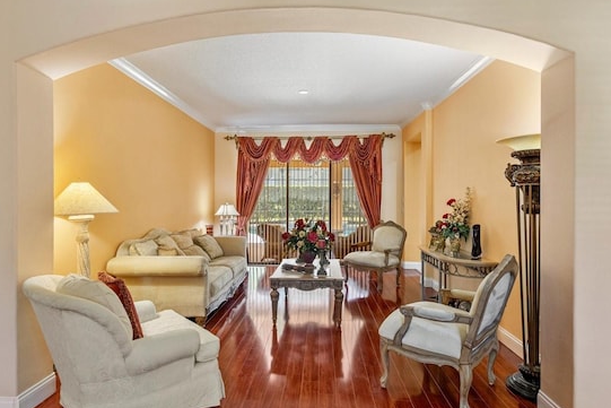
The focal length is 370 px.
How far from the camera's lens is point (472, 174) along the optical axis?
4300 millimetres

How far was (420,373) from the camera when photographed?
9.68 ft

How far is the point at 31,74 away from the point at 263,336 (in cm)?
291

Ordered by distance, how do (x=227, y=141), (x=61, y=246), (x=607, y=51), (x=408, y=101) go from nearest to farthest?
(x=607, y=51), (x=61, y=246), (x=408, y=101), (x=227, y=141)

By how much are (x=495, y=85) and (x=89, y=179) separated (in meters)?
4.19

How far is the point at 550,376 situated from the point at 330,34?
3127 mm

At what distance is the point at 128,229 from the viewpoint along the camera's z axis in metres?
4.22

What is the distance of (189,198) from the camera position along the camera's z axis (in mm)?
6075

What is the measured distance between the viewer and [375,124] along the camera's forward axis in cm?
725

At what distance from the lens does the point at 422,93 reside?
17.1ft

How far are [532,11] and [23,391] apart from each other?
3.89 m

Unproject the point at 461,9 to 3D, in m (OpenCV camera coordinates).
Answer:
(0.91, -1.13, 2.15)

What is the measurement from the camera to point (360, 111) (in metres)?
6.22

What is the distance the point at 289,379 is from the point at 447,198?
11.4 feet

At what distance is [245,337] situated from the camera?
3.65 m

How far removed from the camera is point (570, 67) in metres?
2.15

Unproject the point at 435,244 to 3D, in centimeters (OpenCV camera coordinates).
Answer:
(163, 51, 463)

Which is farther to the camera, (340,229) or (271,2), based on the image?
(340,229)

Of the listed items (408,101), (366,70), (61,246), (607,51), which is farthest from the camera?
(408,101)

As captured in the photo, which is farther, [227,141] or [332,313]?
[227,141]

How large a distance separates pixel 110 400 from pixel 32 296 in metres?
0.73

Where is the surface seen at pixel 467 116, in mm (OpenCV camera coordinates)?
(1966, -1061, 4499)
